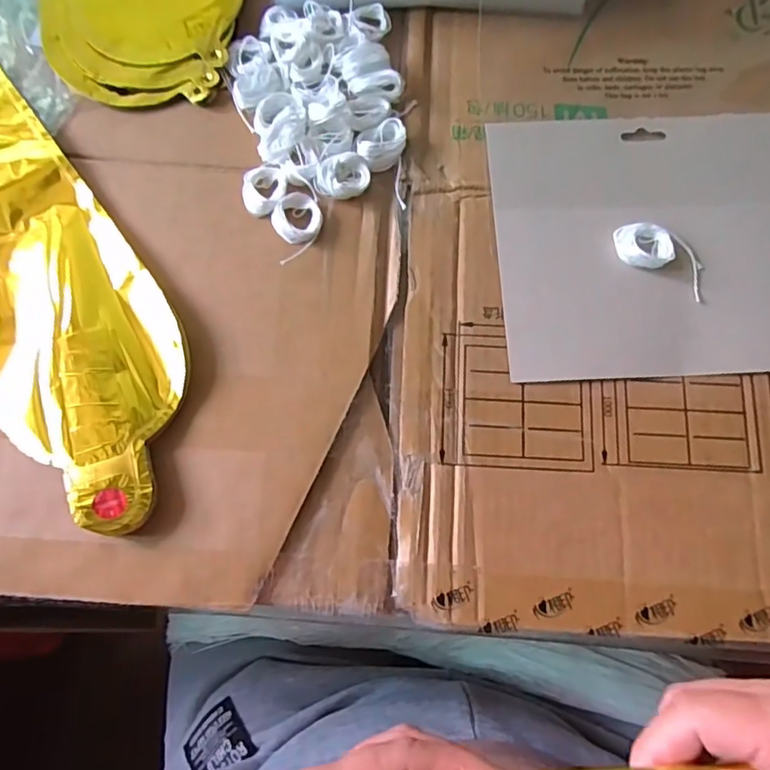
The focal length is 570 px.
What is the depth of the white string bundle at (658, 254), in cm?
32.6
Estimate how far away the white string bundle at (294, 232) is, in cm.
33.3
